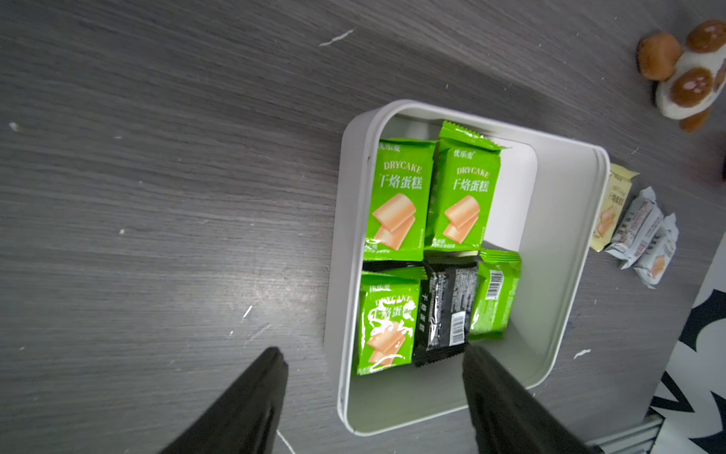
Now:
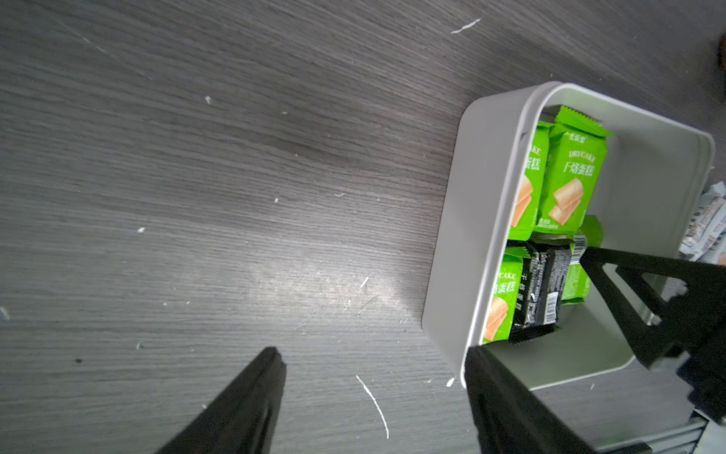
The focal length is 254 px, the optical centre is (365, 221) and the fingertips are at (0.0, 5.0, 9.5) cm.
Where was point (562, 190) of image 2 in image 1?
[454, 207]
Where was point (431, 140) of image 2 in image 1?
[310, 158]
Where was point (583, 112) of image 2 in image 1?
[470, 126]
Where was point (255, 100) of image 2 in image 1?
[77, 125]
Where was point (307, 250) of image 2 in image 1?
[170, 282]
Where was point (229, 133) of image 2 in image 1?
[48, 162]
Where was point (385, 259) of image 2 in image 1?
[271, 286]
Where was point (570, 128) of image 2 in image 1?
[456, 143]
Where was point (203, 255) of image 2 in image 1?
[35, 296]
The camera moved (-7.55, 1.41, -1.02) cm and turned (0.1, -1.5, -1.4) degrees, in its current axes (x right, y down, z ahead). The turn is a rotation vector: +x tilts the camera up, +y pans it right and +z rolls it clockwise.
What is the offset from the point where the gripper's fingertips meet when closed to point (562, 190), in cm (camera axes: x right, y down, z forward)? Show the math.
Match in image 1: (454, 207)
Lens distortion: small
Corrected for the turn = (454, 207) rotated by (-0.1, 1.5, 1.4) degrees = (462, 210)
Parallax in x = 462 - 562 = -100 px
Pixels from centre = 462 - 365 = 97 px
Depth = (focal length * move right - pixels from centre * move ahead) / parallax = (254 * (-7.55) - 97 * (-1.02)) / (-100) = (-1917.7 - (-98.94)) / (-100) = -1818.76 / (-100) = 18.2 cm
Right of the camera = (x - centre x) * depth / focal length = (562 - 365) * 18.2 / 254 = 14.1 cm
Down from the camera = (y - centre y) * depth / focal length = (190 - 221) * 18.2 / 254 = -2.2 cm
From the fingertips = (right, down, depth) - fingertips = (14.1, -2.2, 18.2) - (0.0, 5.0, 9.5) = (14.1, -7.2, 8.7) cm
Between the fingers? no
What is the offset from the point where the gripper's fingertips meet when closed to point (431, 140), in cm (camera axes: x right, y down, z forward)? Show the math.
Match in image 1: (310, 158)
Lens distortion: small
Corrected for the turn = (310, 158) rotated by (-0.1, 1.5, 1.4) degrees = (318, 158)
Parallax in x = 318 - 431 = -113 px
Pixels from centre = 318 - 365 = -47 px
Depth = (focal length * move right - pixels from centre * move ahead) / parallax = (254 * (-7.55) - (-47) * (-1.02)) / (-113) = (-1917.7 - 47.94) / (-113) = -1965.64 / (-113) = 17.4 cm
Right of the camera ≈ 4.5 cm
Down from the camera ≈ -5.2 cm
From the fingertips = (right, down, depth) - fingertips = (4.5, -5.2, 17.4) - (0.0, 5.0, 9.5) = (4.5, -10.2, 7.9) cm
Between the fingers? no
